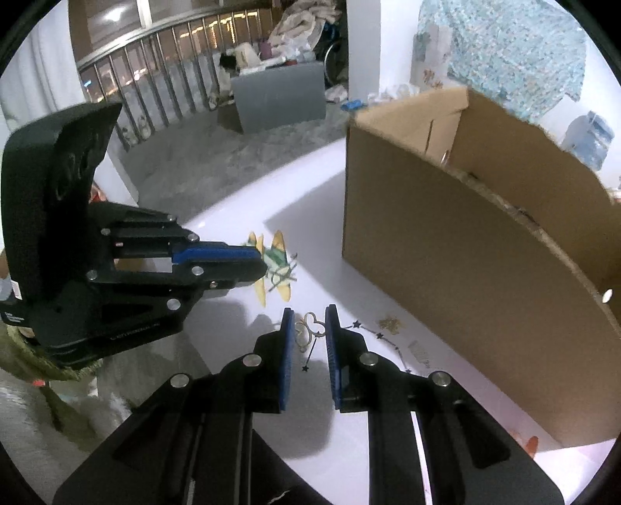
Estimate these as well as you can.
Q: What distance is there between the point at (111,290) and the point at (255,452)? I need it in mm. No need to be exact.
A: 127 millimetres.
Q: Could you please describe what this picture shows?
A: Black gripper jaws with blue-edged tips reach over a white surface holding small jewelry-like items and an open cardboard box, with another black gripper at the left and a railing in the background.
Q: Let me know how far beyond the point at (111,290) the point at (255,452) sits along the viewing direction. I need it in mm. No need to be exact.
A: 26 millimetres.
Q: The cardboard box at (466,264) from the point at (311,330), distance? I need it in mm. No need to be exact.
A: 107 millimetres.
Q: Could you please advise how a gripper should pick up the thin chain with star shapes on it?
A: Pinch it gently at one point and lift slowly, so the delicate chain doesn't snag or break.
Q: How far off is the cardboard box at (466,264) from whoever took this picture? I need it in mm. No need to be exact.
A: 90 millimetres.
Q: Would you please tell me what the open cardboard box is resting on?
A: A white surface.
